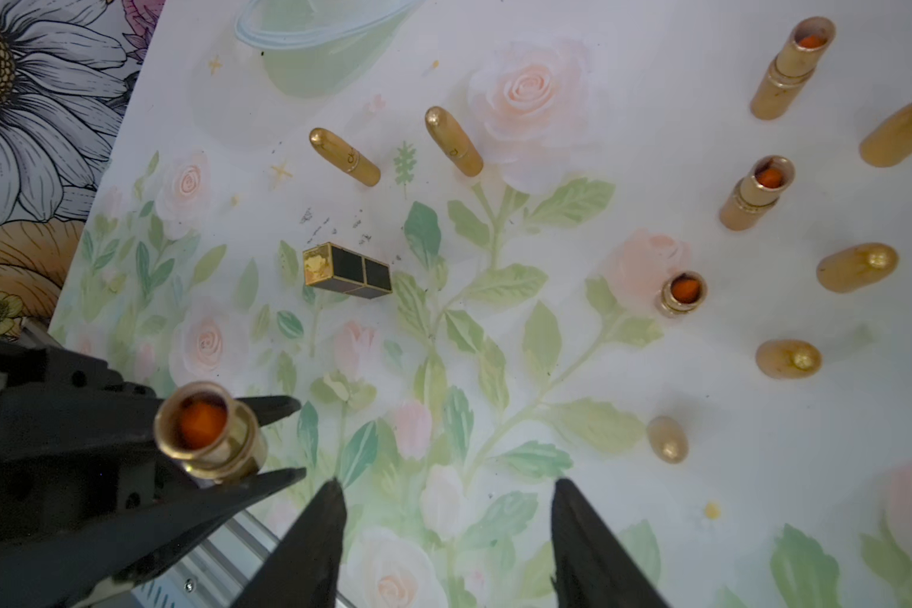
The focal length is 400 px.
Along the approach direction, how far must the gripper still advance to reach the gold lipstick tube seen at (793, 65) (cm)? 15.9 centimetres or so.
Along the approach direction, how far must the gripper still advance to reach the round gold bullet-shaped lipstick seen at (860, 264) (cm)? 10.7 centimetres or so.
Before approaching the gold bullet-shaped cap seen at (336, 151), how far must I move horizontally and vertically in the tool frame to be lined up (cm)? You'd move 8.5 centimetres to the left and 2.9 centimetres up.
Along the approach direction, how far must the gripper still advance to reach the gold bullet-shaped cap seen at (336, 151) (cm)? 23.8 centimetres or so.
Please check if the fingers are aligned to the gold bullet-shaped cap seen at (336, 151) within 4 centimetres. no
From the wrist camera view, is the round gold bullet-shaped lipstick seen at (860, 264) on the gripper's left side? no
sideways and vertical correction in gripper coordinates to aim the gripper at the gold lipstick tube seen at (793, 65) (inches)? To line the gripper up with the gold lipstick tube seen at (793, 65) in its own frame, it should move 6.8 inches to the right and 3.3 inches up.
